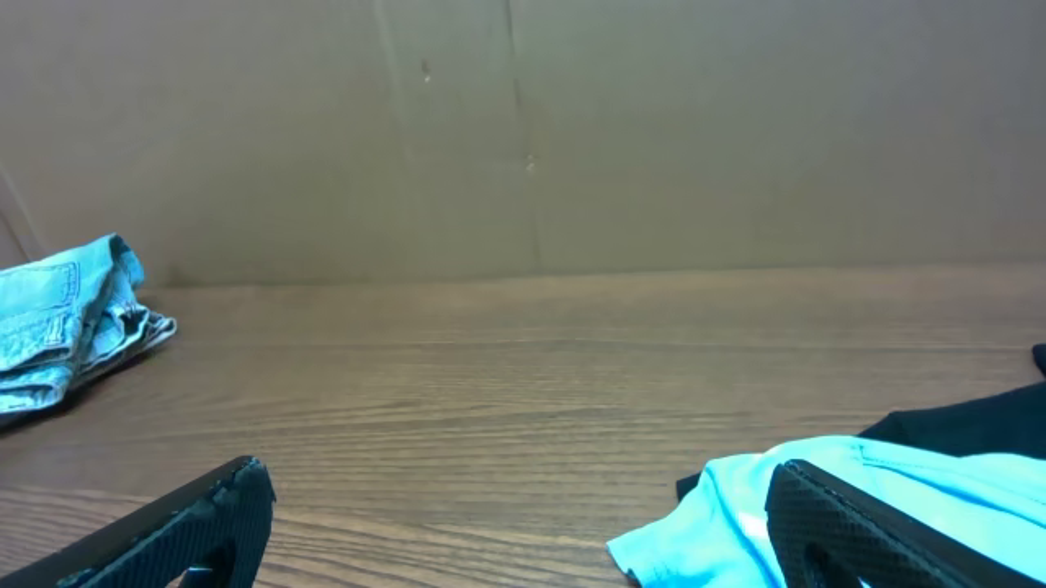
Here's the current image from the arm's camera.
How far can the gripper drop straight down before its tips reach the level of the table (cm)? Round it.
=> About 19 cm
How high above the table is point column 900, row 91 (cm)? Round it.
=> About 17 cm
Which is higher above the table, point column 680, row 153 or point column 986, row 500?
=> Point column 680, row 153
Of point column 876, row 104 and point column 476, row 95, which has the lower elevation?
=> Point column 876, row 104
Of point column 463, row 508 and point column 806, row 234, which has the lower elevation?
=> Point column 463, row 508
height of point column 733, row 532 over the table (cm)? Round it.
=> About 2 cm
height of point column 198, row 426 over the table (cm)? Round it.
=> About 0 cm
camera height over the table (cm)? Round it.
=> About 26 cm
